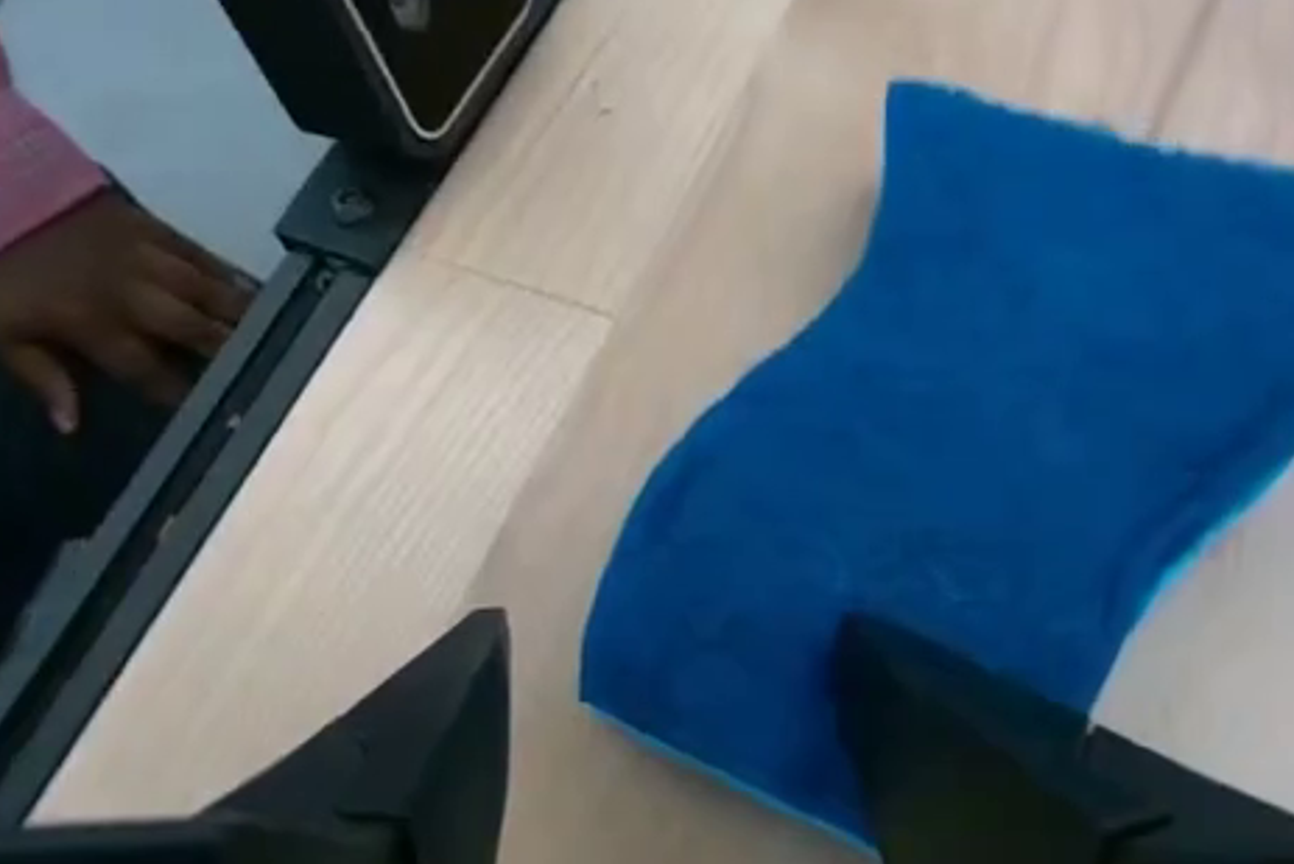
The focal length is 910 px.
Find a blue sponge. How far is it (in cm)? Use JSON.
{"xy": [1057, 381], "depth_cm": 10.7}
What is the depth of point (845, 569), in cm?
10.3
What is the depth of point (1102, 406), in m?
0.105
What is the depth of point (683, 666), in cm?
10.4
